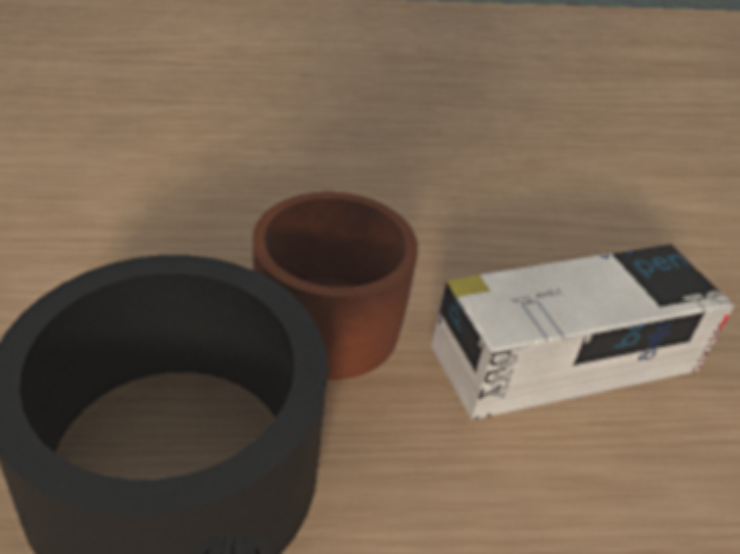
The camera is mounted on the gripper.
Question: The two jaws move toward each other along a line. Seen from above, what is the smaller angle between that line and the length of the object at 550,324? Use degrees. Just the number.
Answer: 15

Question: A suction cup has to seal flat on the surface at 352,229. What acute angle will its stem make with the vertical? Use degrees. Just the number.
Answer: 89

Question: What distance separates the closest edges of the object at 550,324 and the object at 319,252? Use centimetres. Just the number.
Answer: 1.1

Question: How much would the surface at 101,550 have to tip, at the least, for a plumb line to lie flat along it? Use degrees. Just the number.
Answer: 0

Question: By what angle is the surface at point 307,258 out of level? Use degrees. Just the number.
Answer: 87

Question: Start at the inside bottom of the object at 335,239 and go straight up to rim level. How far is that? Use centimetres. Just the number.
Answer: 4.0

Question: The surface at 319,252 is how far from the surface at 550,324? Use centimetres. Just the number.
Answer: 9.6

